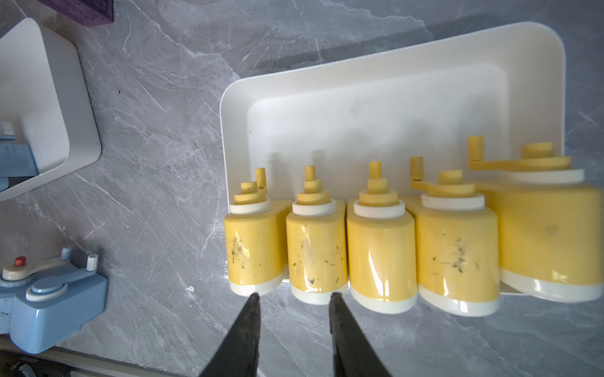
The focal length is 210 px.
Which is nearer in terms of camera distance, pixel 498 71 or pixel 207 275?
pixel 498 71

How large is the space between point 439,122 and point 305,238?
0.164m

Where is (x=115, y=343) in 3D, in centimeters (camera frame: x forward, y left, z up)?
(33.6, 28.6, -23.7)

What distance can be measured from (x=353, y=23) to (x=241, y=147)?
0.549ft

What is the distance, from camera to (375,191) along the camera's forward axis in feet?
0.500

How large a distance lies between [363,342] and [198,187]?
0.260 metres

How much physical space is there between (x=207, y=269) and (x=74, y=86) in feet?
1.009

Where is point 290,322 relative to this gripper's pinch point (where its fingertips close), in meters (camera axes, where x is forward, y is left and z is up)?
(0.161, 0.006, -0.105)

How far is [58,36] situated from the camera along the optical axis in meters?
0.297

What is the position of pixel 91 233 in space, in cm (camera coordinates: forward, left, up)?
(33.3, 32.2, -7.3)

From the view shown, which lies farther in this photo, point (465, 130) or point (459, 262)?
point (465, 130)

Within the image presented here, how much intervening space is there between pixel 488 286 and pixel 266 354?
0.827 feet

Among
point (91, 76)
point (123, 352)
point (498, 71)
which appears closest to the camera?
point (498, 71)

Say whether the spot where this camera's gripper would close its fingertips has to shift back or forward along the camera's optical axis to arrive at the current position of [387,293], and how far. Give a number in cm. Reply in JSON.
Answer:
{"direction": "forward", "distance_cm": 4.7}

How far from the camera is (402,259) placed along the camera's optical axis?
140 millimetres

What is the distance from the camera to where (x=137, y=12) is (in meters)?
0.284

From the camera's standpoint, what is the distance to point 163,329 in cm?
30.8

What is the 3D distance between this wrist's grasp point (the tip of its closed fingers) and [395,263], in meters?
0.080

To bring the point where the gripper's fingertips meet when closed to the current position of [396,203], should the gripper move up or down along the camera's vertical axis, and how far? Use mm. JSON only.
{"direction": "up", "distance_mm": 38}

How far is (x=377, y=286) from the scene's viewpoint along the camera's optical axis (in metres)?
0.143

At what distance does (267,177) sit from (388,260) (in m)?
0.153

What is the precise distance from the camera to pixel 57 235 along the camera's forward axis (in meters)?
0.355

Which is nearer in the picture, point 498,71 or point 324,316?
point 498,71

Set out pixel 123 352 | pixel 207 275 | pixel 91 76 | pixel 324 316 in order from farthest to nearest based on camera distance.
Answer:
pixel 123 352, pixel 91 76, pixel 207 275, pixel 324 316

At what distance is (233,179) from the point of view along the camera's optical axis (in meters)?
0.224

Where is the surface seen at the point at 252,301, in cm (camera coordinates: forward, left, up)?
(8.7, 1.8, -4.5)

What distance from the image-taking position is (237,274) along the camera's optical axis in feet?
0.546
